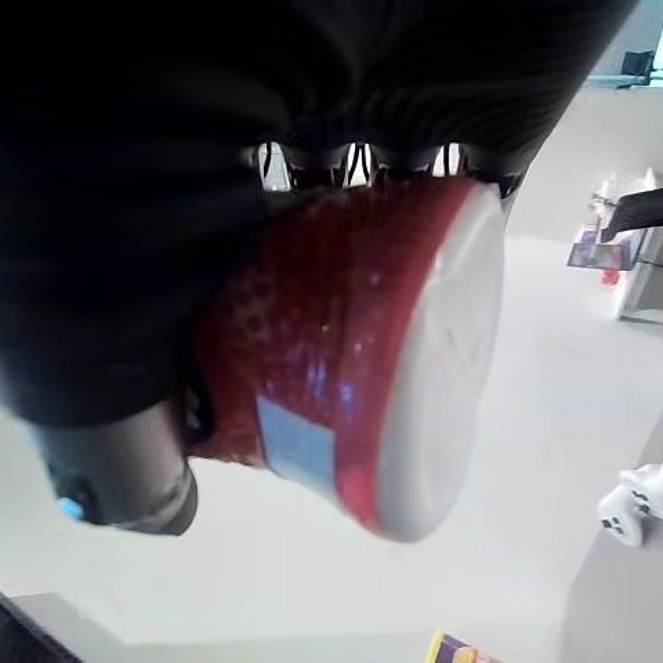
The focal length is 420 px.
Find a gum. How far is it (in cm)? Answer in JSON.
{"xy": [358, 375], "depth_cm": 6.3}
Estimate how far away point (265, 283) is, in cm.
7.0
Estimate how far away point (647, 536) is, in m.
0.511
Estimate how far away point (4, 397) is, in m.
0.062
